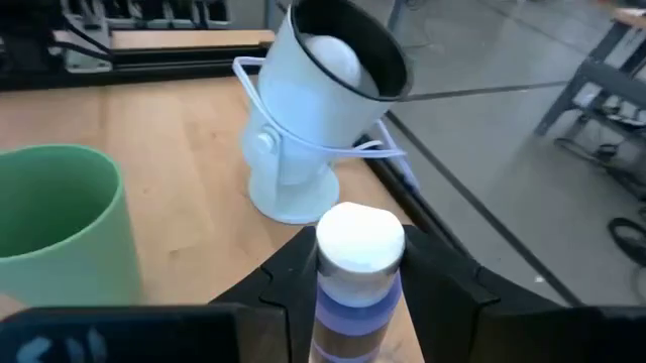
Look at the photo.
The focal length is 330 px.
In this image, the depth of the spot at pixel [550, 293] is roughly 1.28 m.
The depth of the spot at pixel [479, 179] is 1.71 m.
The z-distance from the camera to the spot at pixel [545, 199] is 1.69 m.
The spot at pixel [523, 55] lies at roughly 3.22 m from the camera.
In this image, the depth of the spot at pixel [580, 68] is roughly 1.90 m.
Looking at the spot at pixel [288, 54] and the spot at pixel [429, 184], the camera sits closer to the spot at pixel [288, 54].
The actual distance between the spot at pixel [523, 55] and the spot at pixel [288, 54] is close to 3.78 m.
